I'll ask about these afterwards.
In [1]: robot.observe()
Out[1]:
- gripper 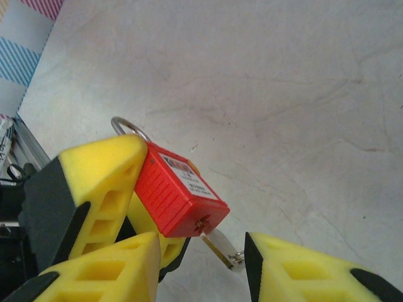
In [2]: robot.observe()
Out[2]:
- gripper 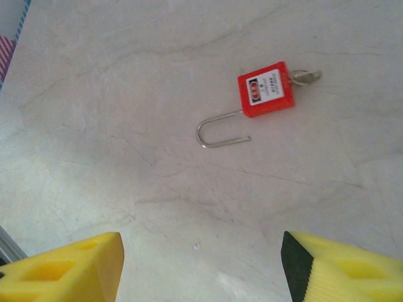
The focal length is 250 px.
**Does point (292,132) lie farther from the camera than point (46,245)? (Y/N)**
N

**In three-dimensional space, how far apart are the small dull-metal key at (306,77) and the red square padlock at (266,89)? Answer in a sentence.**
Taking depth into account, the small dull-metal key at (306,77) and the red square padlock at (266,89) are 41 millimeters apart.

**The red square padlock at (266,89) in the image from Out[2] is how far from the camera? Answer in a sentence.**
The red square padlock at (266,89) in the image from Out[2] sits 223 millimeters from the camera.

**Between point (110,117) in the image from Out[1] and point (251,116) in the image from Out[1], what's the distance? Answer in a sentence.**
The Euclidean distance from point (110,117) in the image from Out[1] to point (251,116) in the image from Out[1] measures 223 millimeters.

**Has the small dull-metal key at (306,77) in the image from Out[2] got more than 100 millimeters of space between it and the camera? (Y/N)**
Y

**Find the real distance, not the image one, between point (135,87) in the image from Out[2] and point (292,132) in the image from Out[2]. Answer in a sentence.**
The vector from point (135,87) in the image from Out[2] to point (292,132) in the image from Out[2] has a length of 209 millimeters.

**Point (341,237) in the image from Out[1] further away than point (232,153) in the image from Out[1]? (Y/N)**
N

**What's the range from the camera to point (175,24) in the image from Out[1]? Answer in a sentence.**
Point (175,24) in the image from Out[1] lies at roughly 321 millimeters from the camera.

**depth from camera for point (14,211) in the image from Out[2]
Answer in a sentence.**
The camera's distance to point (14,211) in the image from Out[2] comes out to 418 millimeters.

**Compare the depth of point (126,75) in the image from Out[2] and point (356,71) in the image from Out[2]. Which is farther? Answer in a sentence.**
Looking at point (126,75) in the image from Out[2] and point (356,71) in the image from Out[2], the one further back is point (126,75) in the image from Out[2].

